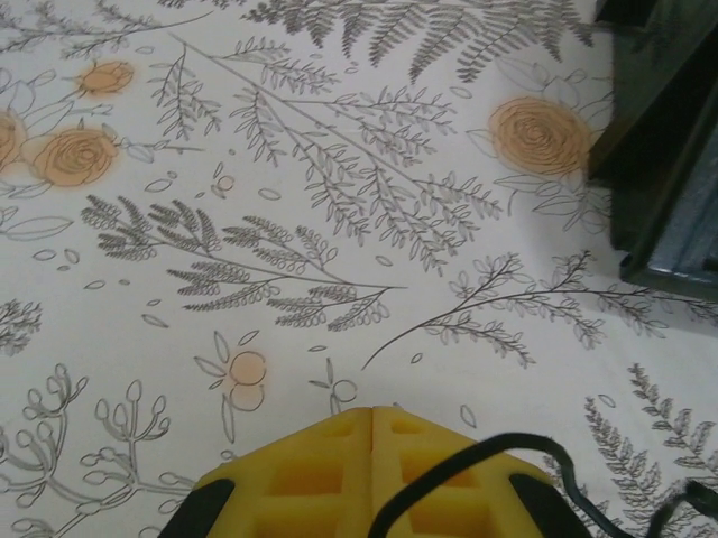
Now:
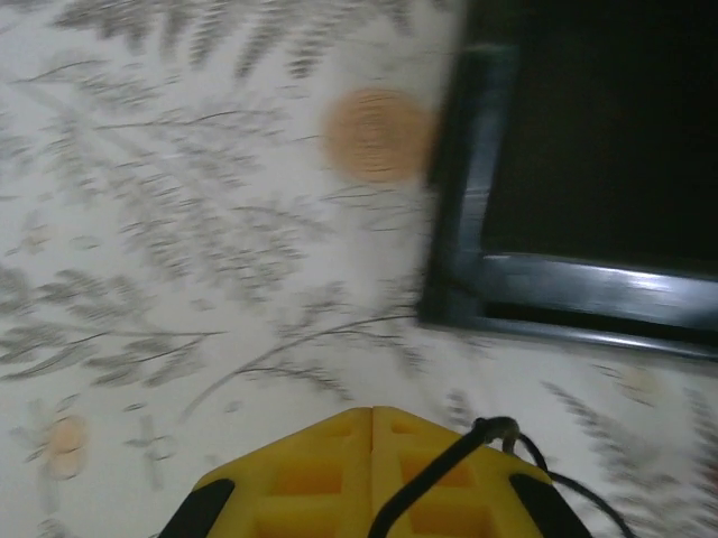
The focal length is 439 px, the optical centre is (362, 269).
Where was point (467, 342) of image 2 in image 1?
[641, 321]
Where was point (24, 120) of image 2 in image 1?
[215, 88]
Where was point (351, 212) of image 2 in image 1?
[520, 196]
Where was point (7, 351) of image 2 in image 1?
[189, 283]
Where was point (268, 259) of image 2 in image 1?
[445, 227]
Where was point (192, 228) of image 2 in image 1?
[372, 192]
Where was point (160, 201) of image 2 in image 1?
[341, 167]
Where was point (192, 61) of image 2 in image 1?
[369, 58]
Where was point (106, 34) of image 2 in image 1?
[290, 29]
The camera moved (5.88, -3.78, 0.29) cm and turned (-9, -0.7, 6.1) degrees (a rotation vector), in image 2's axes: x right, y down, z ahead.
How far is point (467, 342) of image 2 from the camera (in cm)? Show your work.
Same point in image 1: (641, 321)
Lens distortion: small
Without the rotation = (641, 321) rotated by (9, 0.7, -6.1) degrees = (649, 222)
Shift in x = 649 - 467 = 182 px
Pixels from centre = 649 - 362 = 287 px
Depth = (focal length · move right - pixels from centre · move ahead) / shift = (439 · 5.88 - 287 · 0.29) / 182 = (2581.32 - 83.23) / 182 = 2498.09 / 182 = 13.7 cm
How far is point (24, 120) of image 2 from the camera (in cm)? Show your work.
Same point in image 1: (215, 88)
Lens distortion: small
Without the rotation = (215, 88) rotated by (9, 0.7, -6.1) degrees = (186, 21)
Shift in x = 186 - 24 = 162 px
Pixels from centre = 186 - 362 = -176 px
Depth = (focal length · move right - pixels from centre · move ahead) / shift = (439 · 5.88 - (-176) · 0.29) / 162 = (2581.32 - (-51.04)) / 162 = 2632.36 / 162 = 16.2 cm
